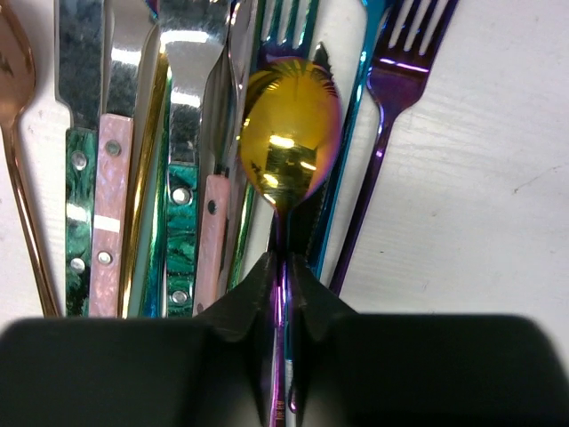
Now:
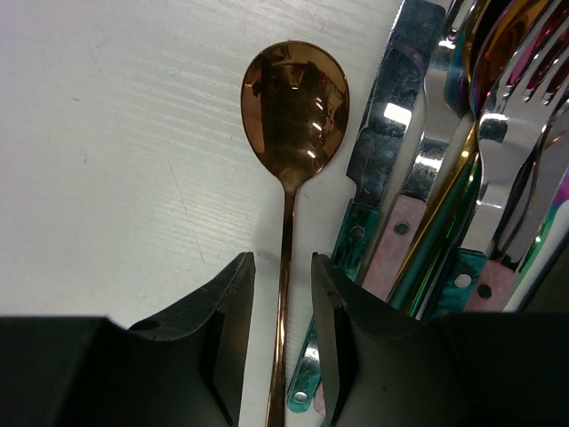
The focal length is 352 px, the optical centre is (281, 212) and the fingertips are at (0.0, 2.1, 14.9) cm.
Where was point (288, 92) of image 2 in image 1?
out of view
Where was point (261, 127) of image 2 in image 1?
out of view
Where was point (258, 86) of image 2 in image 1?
out of view
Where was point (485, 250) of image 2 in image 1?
[195, 160]
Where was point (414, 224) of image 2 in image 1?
[124, 142]
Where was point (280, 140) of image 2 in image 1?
out of view
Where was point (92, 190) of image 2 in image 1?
out of view
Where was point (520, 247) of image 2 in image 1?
[231, 153]
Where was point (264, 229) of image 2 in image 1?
out of view
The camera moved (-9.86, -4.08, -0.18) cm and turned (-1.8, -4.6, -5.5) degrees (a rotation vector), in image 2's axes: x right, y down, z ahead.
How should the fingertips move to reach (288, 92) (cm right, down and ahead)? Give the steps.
Same point in image 1: out of view, so can't triangulate
Estimated depth: about 13.0 cm
Right of the camera = (x - centre x) * depth / focal length = (288 - 281) * 13.0 / 352 = 0.3 cm
Down from the camera = (y - centre y) * depth / focal length = (92 - 212) * 13.0 / 352 = -4.4 cm
From the fingertips = (right, down, depth) - fingertips = (0.3, -4.4, 13.0) - (0.0, 2.1, 14.9) = (0.3, -6.5, -1.9) cm
Between the fingers? no
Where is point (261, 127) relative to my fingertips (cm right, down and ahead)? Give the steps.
Same point in image 1: out of view, so can't triangulate
Estimated depth: about 13.5 cm
Right of the camera = (x - centre x) * depth / focal length = (261 - 281) * 13.5 / 352 = -0.8 cm
Down from the camera = (y - centre y) * depth / focal length = (127 - 212) * 13.5 / 352 = -3.3 cm
From the fingertips = (right, down, depth) - fingertips = (-0.8, -3.3, 13.5) - (0.0, 2.1, 14.9) = (-0.8, -5.4, -1.4) cm
Between the fingers? no
